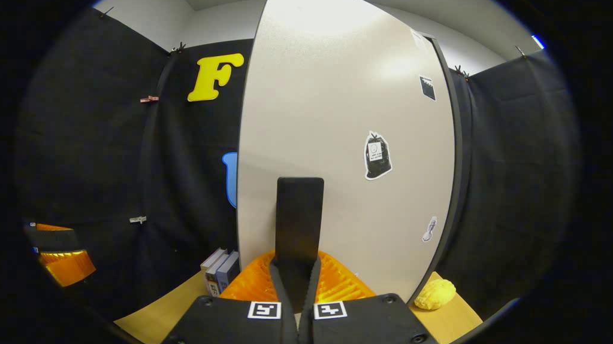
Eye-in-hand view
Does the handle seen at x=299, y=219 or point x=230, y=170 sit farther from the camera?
point x=230, y=170

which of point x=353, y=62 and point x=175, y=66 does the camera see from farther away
point x=175, y=66

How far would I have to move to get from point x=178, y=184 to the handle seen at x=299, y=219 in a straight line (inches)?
33.8

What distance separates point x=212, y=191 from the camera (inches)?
29.5

